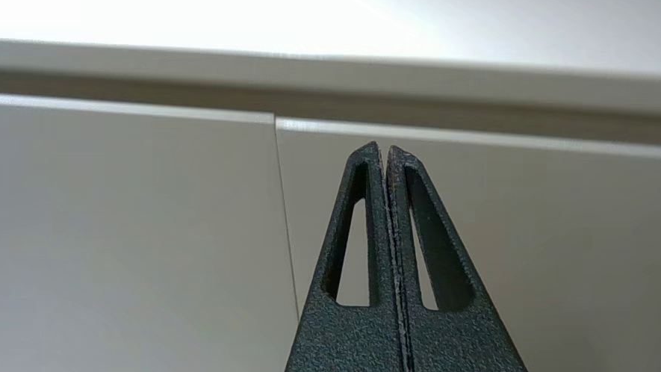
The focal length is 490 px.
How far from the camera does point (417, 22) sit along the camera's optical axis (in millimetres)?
313

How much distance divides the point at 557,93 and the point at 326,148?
14.7 cm

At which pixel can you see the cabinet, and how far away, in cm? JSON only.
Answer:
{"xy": [90, 214], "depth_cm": 41.5}

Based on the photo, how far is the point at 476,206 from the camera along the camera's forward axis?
0.340 metres

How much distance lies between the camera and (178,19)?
0.326 metres

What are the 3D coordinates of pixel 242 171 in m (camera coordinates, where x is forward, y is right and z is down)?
(0.356, -0.064, -0.011)

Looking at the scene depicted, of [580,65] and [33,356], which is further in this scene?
[33,356]

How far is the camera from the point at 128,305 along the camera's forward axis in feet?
1.652

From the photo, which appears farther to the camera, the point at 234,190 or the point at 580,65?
the point at 234,190

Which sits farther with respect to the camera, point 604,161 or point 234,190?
point 234,190

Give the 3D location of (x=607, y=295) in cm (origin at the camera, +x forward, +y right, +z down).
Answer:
(37.9, 22.0, 8.7)

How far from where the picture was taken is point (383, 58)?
28.2 cm

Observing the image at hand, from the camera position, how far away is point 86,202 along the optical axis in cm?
40.5

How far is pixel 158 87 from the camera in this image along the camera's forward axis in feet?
1.076

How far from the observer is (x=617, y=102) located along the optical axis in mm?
276

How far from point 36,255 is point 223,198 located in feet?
0.734

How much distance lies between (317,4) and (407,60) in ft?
0.315

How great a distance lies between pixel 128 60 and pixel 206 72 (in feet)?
0.168
